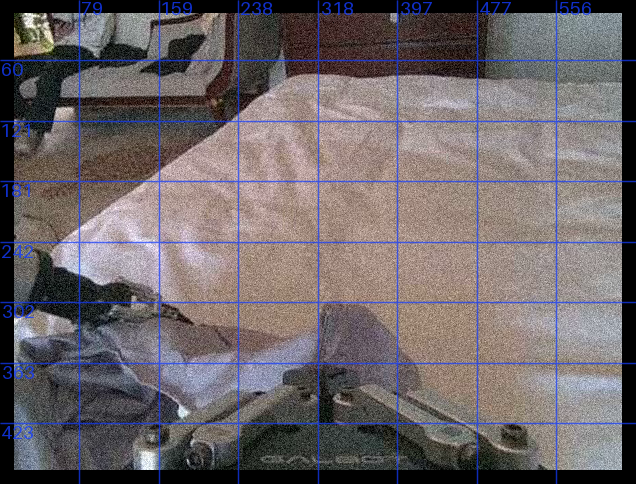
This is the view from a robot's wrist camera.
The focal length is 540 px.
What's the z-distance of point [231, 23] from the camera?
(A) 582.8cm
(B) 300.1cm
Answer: B
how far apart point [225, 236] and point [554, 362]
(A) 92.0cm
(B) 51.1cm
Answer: B
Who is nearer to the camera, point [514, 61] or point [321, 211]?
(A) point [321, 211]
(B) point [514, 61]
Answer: A
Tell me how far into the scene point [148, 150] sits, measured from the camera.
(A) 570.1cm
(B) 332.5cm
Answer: B
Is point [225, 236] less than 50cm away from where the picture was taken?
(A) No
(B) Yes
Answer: A
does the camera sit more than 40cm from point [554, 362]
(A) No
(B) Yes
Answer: B
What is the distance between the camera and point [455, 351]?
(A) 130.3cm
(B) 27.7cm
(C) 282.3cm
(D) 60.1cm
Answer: D
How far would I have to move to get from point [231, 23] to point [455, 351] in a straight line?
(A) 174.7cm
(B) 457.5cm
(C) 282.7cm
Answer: C
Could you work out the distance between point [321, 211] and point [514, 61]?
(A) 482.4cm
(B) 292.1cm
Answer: B
